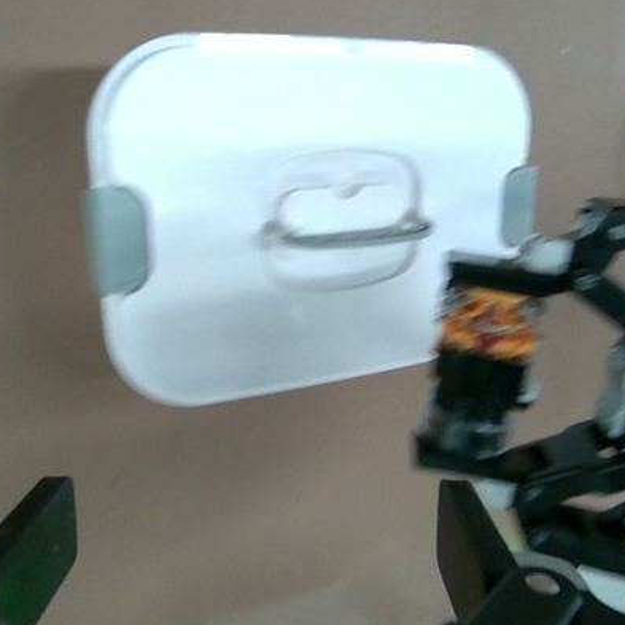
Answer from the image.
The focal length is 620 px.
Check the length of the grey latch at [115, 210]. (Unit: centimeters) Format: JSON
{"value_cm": 6.4}
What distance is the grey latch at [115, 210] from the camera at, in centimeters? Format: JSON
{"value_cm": 36.0}
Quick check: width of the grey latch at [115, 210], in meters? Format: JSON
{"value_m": 0.035}
